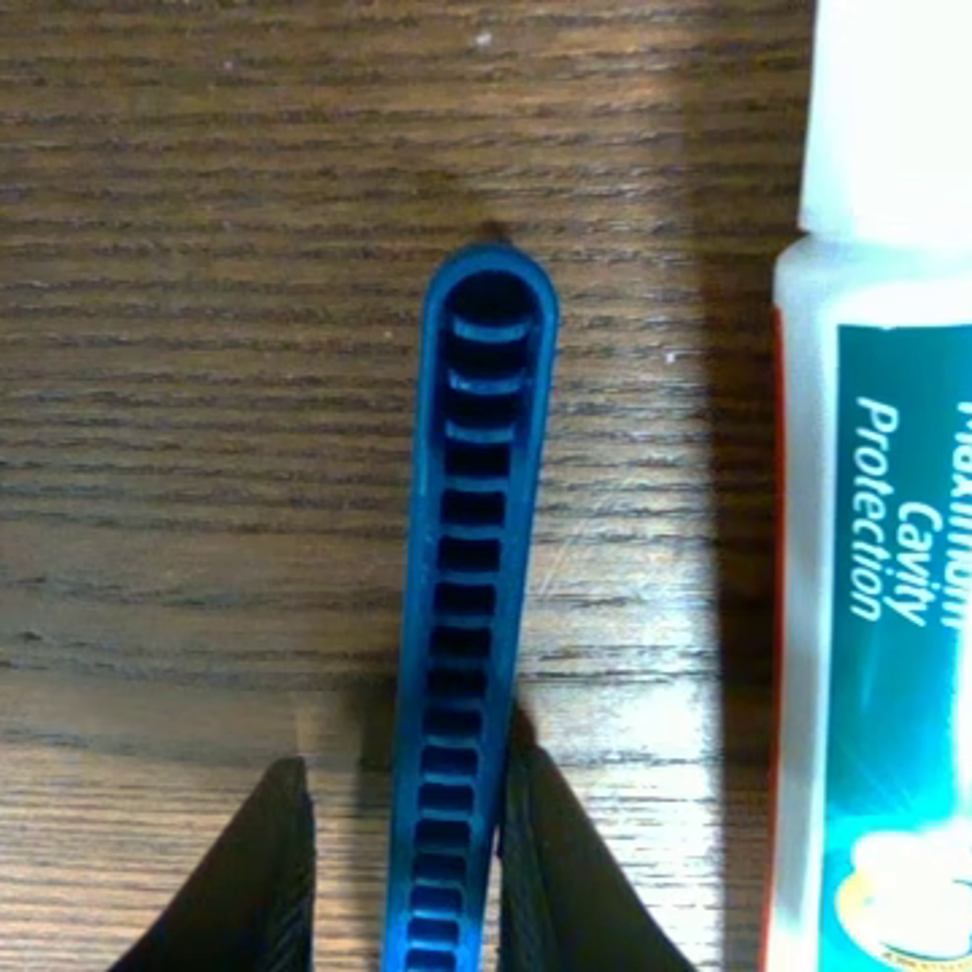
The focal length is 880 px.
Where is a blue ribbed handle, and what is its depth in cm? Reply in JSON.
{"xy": [492, 314], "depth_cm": 7.3}
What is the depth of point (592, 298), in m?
0.08
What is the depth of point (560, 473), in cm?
8.4
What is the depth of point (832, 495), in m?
0.07
